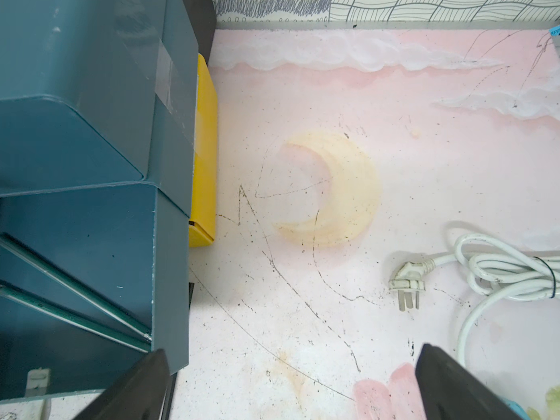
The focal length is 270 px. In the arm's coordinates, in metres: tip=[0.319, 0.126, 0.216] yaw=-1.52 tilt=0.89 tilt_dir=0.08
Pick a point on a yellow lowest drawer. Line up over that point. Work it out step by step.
Yellow lowest drawer: pixel (206, 127)
Where the gripper would land: (297, 350)
Offset right in the picture ≈ -0.105 m
Offset up in the picture ≈ 0.219 m
Picture right, in the arm's axes = (cos(yaw), sin(yaw)) = (cos(-1.52), sin(-1.52)) = (0.051, -0.999)
Picture up, in the arm's axes = (-sin(yaw), cos(yaw)) = (0.999, 0.051)
Move = offset right * picture right + offset up * picture up = -0.105 * (0.051, -0.999) + 0.219 * (0.999, 0.051) = (0.213, 0.116) m
Goal = tip + move = (0.319, 0.126) + (0.213, 0.116) = (0.532, 0.242) m
Distance to move = sqrt(0.213^2 + 0.116^2) = 0.243 m
Already lined up (within 0.02 m)? 0.243 >= 0.02, so no
